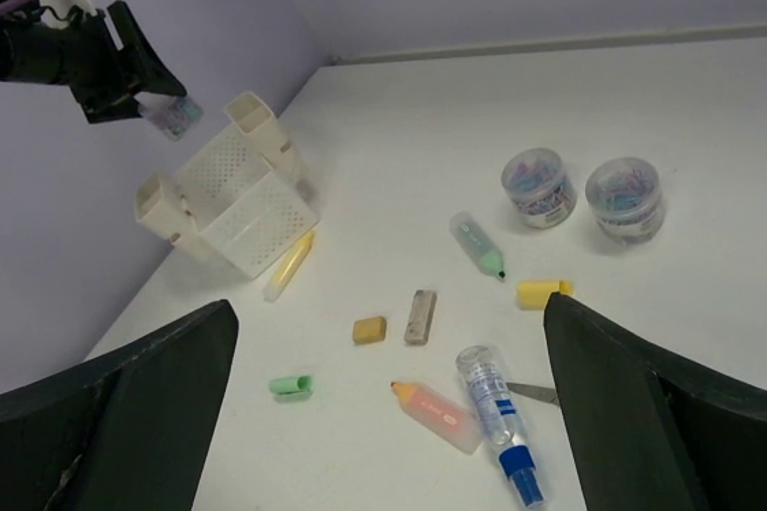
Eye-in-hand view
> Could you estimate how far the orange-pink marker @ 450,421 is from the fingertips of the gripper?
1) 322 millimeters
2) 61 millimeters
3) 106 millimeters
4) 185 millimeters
1) 322 millimeters
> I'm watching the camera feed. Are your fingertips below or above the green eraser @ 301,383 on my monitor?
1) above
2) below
1) above
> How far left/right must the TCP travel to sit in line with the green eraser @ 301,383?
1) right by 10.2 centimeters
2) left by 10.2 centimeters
2) left by 10.2 centimeters
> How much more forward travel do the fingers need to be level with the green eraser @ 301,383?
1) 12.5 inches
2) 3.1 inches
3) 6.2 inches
3) 6.2 inches
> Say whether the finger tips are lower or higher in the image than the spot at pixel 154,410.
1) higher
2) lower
1) higher
